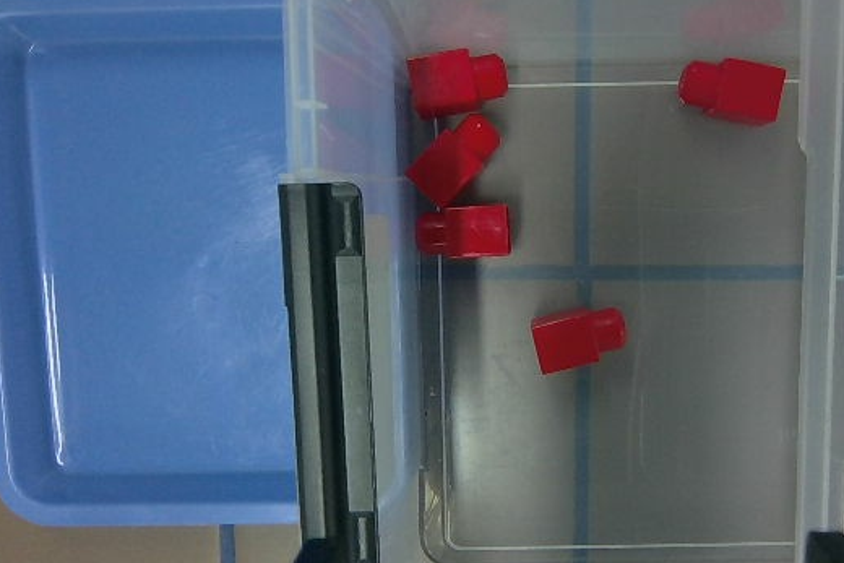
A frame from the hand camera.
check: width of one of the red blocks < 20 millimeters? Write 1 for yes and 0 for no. 0
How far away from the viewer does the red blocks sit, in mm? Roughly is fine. Roughly 454 millimeters.
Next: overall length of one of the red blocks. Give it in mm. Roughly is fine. Roughly 57 millimeters.
